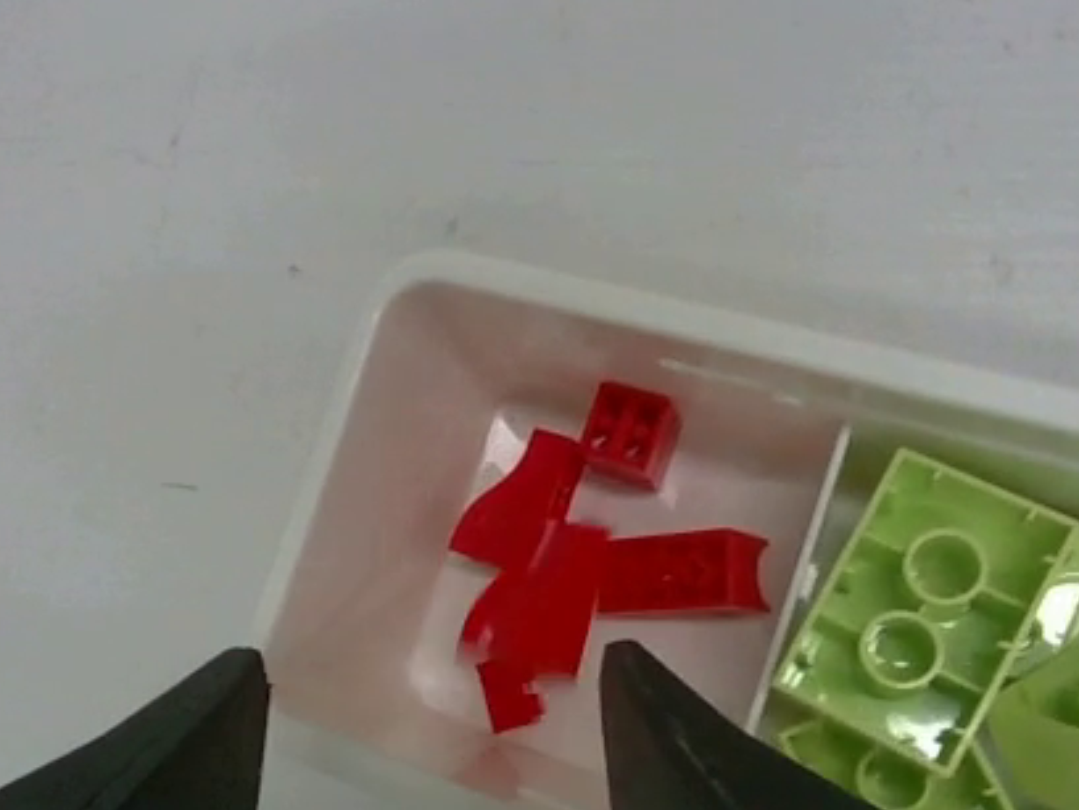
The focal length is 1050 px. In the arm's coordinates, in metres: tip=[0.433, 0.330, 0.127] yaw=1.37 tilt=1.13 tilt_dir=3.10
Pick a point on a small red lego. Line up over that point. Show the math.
Small red lego: at (502, 526)
Going straight down, the gripper lands at: (576, 706)
Offset right in the picture ≈ -0.010 m
Offset up in the picture ≈ 0.038 m
Picture right, in the arm's axes = (cos(yaw), sin(yaw)) = (cos(1.37), sin(1.37)) = (0.199, 0.980)
Picture up, in the arm's axes = (-sin(yaw), cos(yaw)) = (-0.980, 0.199)
Move = offset right · picture right + offset up · picture up = -0.010 · (0.199, 0.980) + 0.038 · (-0.980, 0.199) = (-0.039, -0.002) m
Goal = tip + move = (0.433, 0.330) + (-0.039, -0.002) = (0.394, 0.328) m
Distance to move = √((-0.039)² + (-0.002)²) = 0.039 m
Lined up before moving (within 0.02 m)? 0.039 ≥ 0.02, so no
